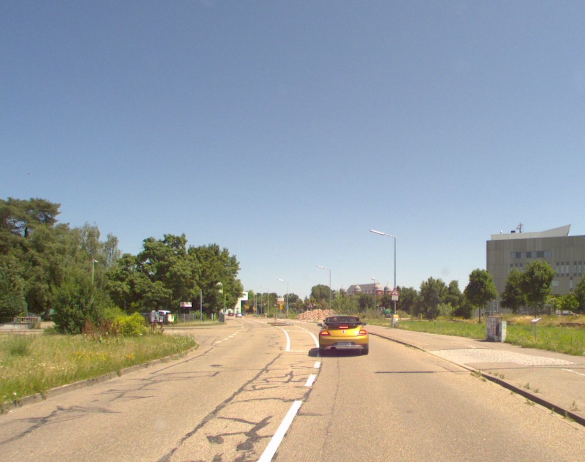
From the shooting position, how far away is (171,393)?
881 cm

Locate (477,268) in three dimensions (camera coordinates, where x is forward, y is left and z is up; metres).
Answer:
(51.78, -23.59, -4.59)

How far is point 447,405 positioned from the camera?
634cm

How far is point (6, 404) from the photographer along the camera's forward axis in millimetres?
7677

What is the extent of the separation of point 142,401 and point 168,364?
6.64 meters

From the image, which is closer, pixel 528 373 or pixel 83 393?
pixel 528 373

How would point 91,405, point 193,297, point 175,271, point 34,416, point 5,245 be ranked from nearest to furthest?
1. point 34,416
2. point 91,405
3. point 175,271
4. point 193,297
5. point 5,245

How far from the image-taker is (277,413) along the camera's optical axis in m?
6.40

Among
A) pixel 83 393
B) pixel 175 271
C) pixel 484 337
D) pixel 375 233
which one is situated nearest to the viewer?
pixel 83 393

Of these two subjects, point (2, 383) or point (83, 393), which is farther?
point (83, 393)

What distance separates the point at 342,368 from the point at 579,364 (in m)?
6.36

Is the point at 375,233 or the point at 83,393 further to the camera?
the point at 375,233

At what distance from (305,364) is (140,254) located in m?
37.9

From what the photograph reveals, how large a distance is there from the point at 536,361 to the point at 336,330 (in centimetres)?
631

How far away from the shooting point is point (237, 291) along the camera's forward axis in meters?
79.1

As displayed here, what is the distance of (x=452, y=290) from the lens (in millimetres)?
72528

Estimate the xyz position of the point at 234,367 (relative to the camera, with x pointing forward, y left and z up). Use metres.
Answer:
(12.61, 1.69, -4.02)

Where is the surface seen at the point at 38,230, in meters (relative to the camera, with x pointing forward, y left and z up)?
(71.49, 37.23, -0.64)

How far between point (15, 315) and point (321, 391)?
44.1 metres

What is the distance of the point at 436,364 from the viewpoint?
11.7m

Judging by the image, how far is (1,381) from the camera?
818 cm

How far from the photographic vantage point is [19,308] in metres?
43.3

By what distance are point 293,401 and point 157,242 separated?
44478 millimetres
